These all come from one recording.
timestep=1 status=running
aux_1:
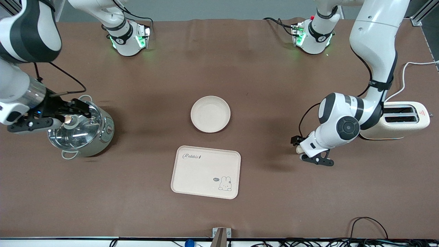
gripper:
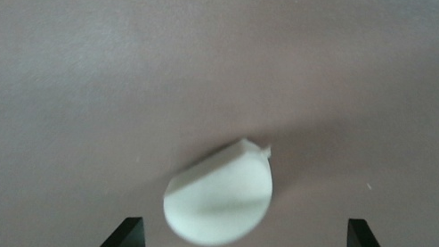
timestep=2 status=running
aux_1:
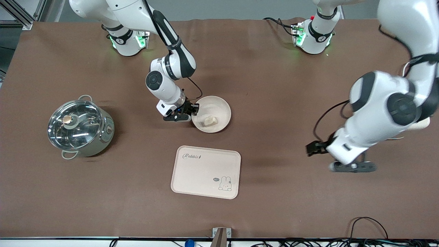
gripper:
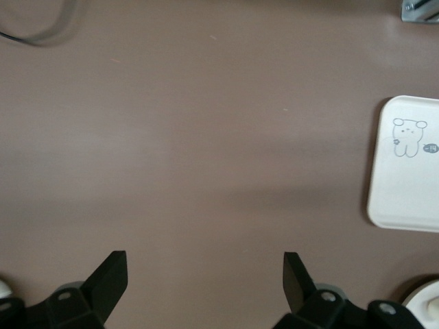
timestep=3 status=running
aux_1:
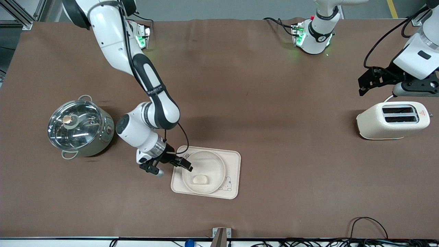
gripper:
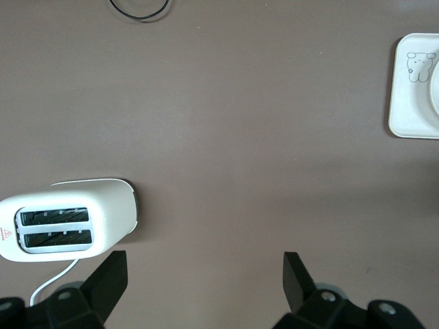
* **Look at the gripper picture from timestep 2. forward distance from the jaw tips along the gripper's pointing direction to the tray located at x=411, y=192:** 0.285m
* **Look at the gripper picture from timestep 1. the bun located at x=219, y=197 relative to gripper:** left: 0.017m, up: 0.008m and forward: 0.034m
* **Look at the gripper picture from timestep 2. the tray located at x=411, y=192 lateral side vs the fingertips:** right
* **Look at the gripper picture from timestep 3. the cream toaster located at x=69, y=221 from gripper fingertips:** 0.446m
